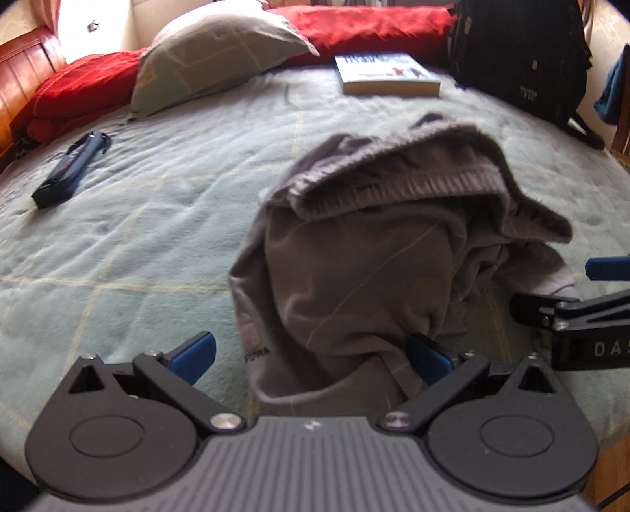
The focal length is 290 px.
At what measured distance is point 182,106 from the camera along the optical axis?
0.498m

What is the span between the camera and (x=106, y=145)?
0.413 meters

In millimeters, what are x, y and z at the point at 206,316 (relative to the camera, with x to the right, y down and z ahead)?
(-70, 34, 186)

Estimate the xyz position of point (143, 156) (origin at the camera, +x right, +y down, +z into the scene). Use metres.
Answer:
(-0.248, -0.161, 0.361)

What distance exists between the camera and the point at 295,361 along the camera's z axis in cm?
14.6

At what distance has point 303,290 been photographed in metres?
0.144

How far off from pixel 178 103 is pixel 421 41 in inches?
24.35

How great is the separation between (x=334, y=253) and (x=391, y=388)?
0.231ft

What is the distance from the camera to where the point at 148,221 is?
256 millimetres

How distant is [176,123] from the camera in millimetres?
434

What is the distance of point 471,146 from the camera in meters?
0.141

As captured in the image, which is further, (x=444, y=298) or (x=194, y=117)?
(x=194, y=117)

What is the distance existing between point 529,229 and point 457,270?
0.232 feet

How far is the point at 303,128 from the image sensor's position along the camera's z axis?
13.94 inches

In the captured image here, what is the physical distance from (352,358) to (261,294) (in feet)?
0.196

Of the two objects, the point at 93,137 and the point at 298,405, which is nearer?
the point at 298,405

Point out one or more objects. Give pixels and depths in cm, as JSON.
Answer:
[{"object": "bed", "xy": [158, 221], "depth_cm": 25.7}, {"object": "pillow", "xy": [221, 51], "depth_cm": 47.8}, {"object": "crumpled grey garment", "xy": [386, 252], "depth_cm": 14.1}, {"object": "flat case", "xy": [69, 171], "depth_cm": 31.8}, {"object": "backpack", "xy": [520, 59], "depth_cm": 38.6}, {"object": "book", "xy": [388, 75], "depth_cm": 44.9}]
